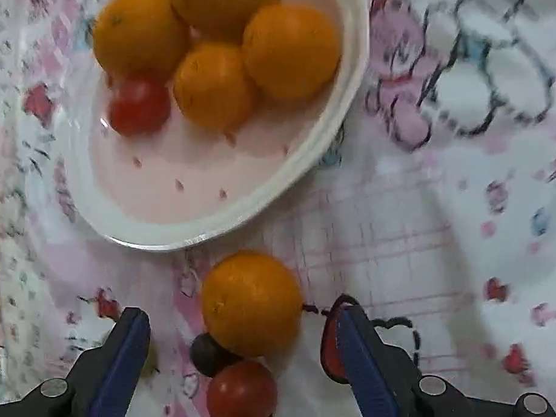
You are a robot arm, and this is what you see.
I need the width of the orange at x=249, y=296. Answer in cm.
4.1 cm

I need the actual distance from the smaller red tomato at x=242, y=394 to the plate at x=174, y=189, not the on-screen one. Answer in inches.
4.3 in

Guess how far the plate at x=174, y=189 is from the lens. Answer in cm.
19.8 cm

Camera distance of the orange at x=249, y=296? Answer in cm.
14.0 cm

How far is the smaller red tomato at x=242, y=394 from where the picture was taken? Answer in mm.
144 mm

